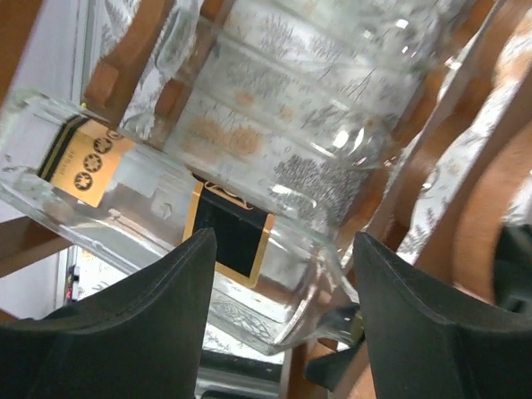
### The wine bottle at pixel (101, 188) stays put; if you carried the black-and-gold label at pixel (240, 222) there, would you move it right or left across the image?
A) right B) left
B)

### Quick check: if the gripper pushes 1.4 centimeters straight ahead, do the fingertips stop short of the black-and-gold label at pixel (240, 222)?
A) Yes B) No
A)

